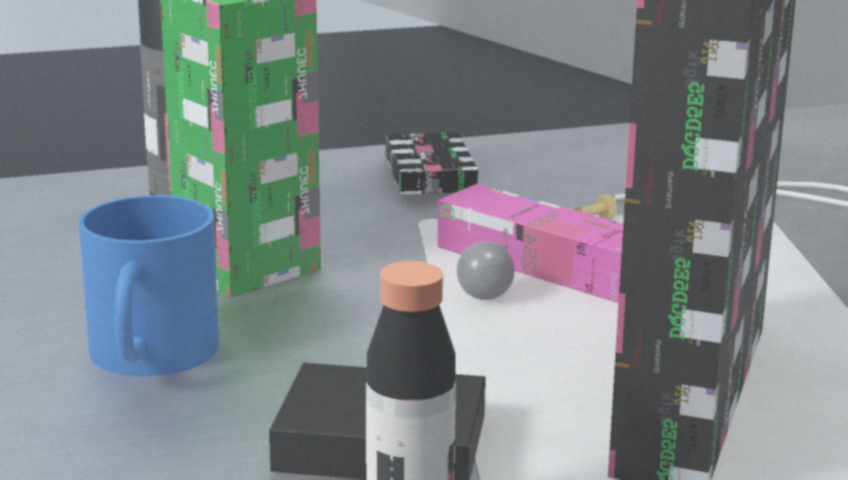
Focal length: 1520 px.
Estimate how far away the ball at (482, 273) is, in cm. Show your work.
Actual size ≈ 3.8 cm
Edge pixels: (465, 291), (505, 250)
Apparent size = √((505 − 465)² + (291 − 250)²) = 57 px
Depth = focal length × actual size ÷ apparent size = 1520 × 3.8 ÷ 57 = 101.3 cm
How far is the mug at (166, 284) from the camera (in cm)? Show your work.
Actual size ≈ 7.9 cm
Edge pixels: (84, 289), (216, 282)
Apparent size = √((216 − 84)² + (289 − 282)²) = 132 px
Depth = focal length × actual size ÷ apparent size = 1520 × 7.9 ÷ 132 = 91.0 cm
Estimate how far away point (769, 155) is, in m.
0.881
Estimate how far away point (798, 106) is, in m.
4.424
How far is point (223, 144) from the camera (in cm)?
99.5
